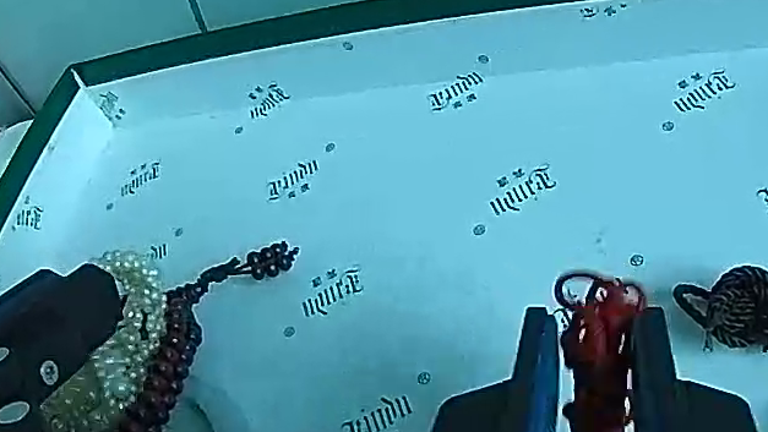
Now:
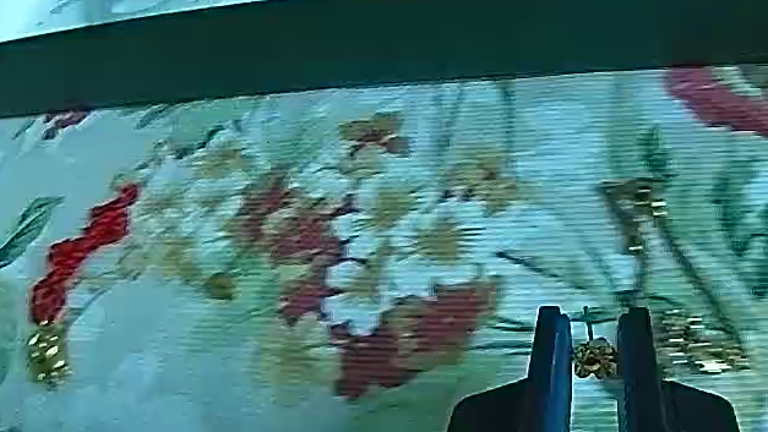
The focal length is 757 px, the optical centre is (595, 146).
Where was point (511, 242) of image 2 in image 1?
out of view
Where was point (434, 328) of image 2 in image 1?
out of view
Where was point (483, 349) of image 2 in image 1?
out of view
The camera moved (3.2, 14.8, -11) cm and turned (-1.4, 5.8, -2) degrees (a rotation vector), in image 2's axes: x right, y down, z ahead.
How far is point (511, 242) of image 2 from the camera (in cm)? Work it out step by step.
In image 1: out of view, so can't triangulate
Depth by eye: about 17.7 cm
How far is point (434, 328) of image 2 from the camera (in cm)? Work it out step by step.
In image 1: out of view, so can't triangulate
Depth by eye: about 16.4 cm
